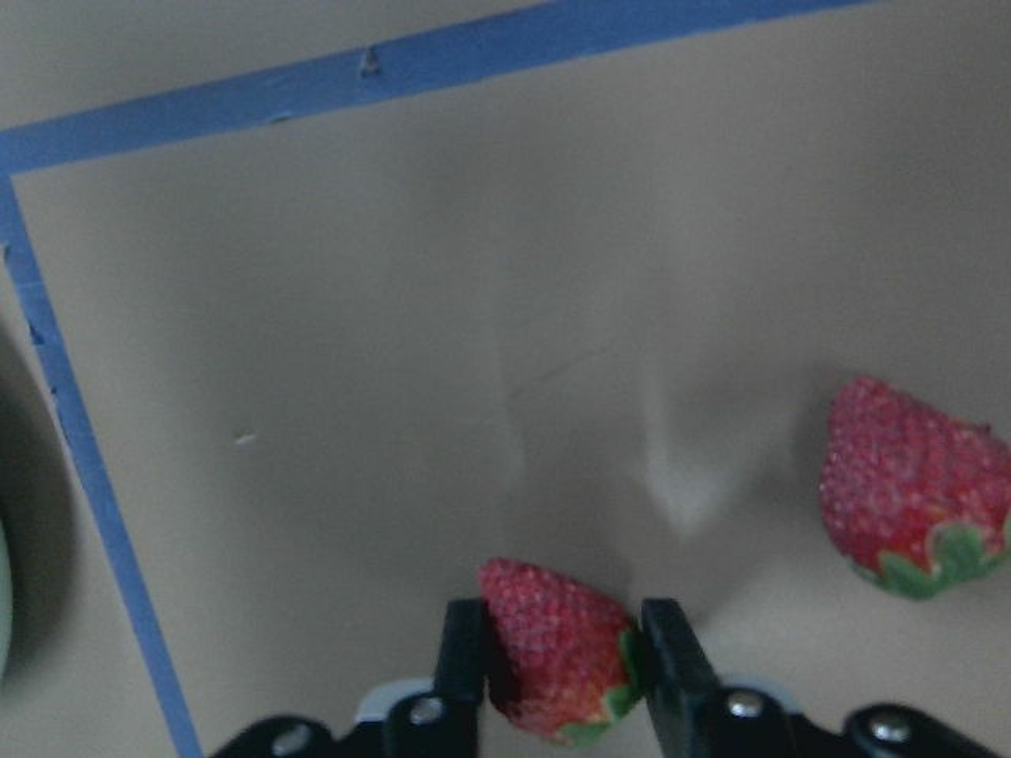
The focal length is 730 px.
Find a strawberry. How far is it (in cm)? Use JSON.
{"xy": [913, 490], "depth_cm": 11.0}
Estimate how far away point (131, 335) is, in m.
0.173
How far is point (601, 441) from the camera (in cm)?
14.9
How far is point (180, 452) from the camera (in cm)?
18.1
